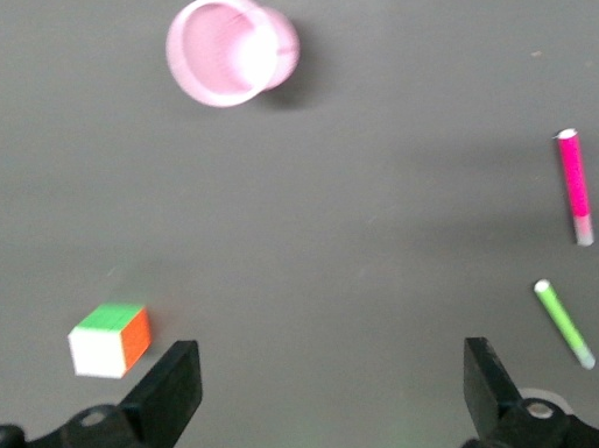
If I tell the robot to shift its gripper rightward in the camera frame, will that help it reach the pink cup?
No.

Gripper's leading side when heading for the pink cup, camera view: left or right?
Left.

